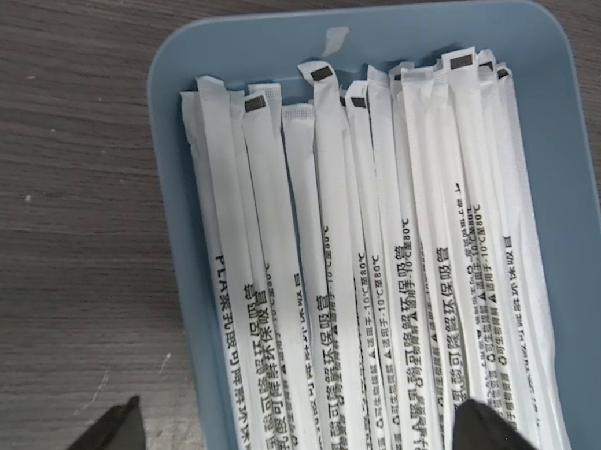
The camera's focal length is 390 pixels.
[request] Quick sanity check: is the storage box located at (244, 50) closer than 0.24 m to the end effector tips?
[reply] Yes.
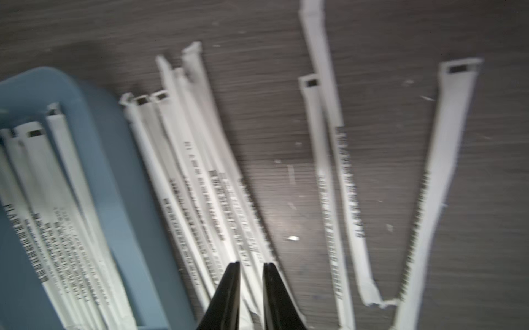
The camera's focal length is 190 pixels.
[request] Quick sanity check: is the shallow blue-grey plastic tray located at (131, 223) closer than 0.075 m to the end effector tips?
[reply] No.
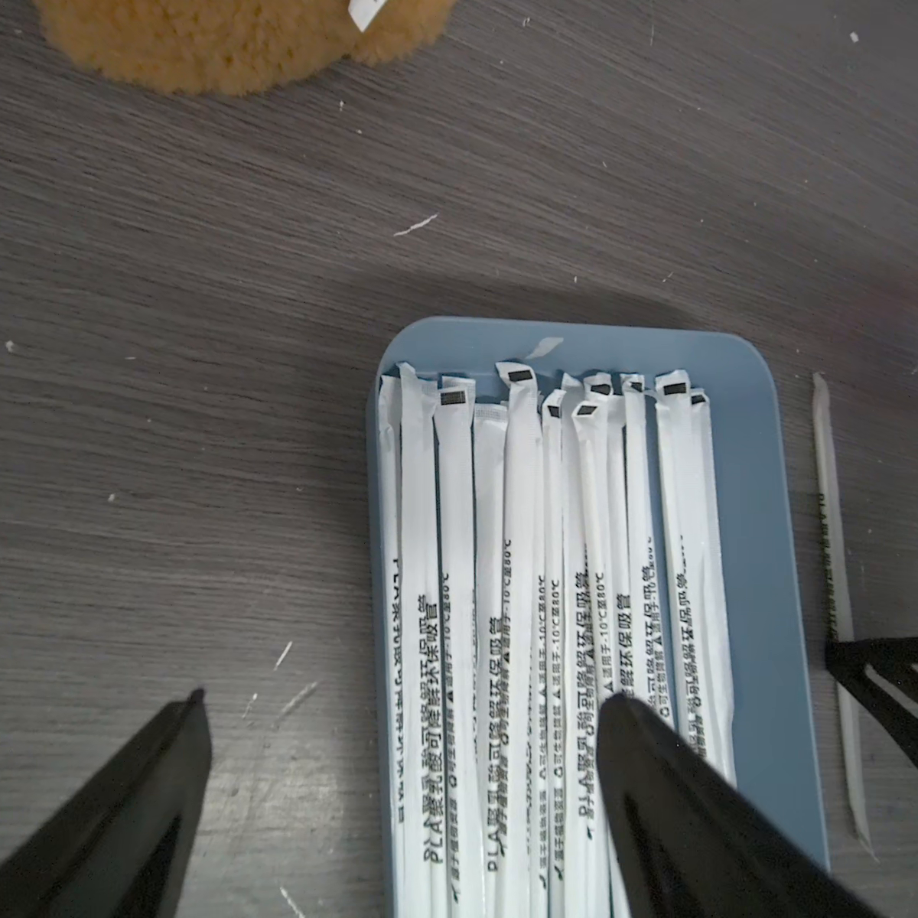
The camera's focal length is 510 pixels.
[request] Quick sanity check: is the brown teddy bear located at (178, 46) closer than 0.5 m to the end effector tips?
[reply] Yes.
